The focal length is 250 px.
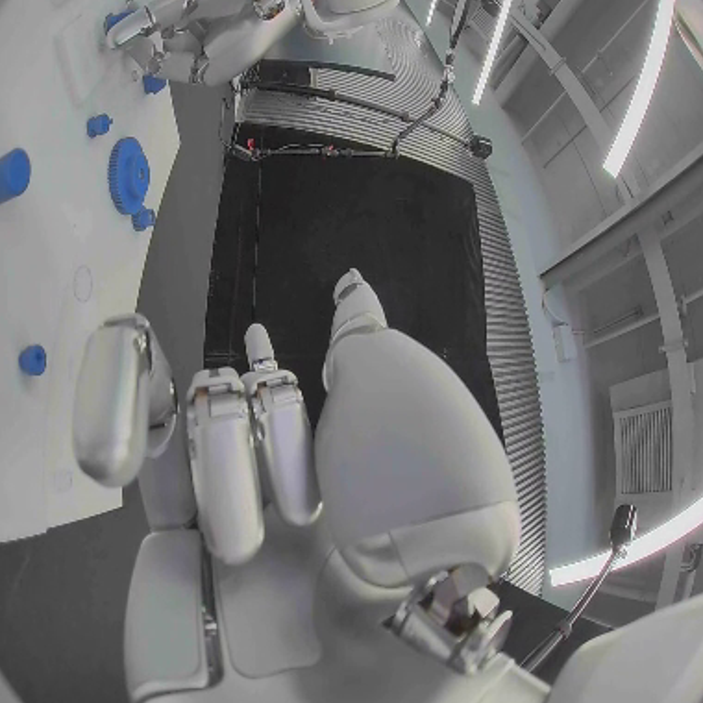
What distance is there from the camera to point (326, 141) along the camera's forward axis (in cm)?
92.0

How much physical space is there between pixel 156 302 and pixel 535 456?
6.207 feet

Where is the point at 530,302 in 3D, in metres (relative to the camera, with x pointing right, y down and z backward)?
(1.314, -0.278, -1.559)

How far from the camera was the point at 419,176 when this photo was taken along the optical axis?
116.2 cm

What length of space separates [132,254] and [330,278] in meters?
0.77

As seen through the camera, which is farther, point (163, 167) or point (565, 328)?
point (565, 328)

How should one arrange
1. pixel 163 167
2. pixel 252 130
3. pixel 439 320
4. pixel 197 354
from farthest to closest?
pixel 439 320, pixel 252 130, pixel 197 354, pixel 163 167

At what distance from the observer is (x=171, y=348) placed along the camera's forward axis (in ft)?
1.05

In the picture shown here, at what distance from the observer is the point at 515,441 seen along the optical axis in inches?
50.34

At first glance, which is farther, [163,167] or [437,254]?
[437,254]

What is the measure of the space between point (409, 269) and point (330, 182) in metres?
0.47

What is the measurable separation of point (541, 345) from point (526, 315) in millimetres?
234

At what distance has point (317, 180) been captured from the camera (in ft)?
3.11

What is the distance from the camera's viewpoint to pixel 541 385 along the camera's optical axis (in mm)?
1453

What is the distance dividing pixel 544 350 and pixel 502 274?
1.944 feet

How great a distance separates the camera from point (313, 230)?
92.6 centimetres

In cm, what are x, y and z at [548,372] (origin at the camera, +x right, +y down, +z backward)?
(144.3, 13.4, -150.8)

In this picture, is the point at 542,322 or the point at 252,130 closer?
the point at 252,130

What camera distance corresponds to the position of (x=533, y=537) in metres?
1.22

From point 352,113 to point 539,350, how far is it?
170.6 cm

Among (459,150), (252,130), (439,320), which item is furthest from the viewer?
(459,150)

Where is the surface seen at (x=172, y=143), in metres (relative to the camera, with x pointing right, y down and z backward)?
(-0.245, -0.230, -0.243)

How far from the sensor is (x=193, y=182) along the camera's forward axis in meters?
0.36
